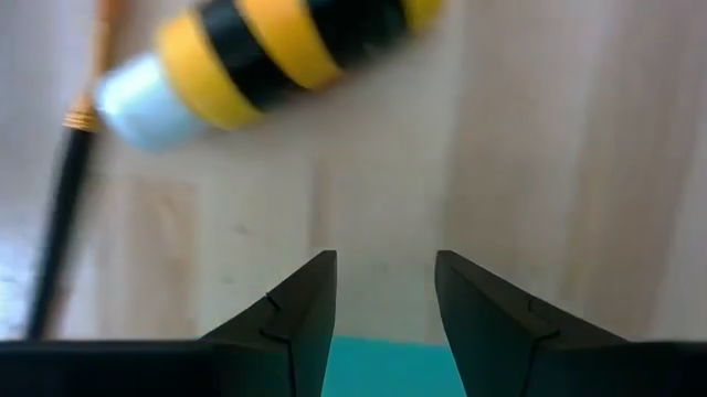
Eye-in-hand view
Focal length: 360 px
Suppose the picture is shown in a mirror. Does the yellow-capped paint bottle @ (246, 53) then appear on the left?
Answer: No.
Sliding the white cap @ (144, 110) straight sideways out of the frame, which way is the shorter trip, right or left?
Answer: Left.
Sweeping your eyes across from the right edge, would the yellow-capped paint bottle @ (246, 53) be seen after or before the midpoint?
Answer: After.
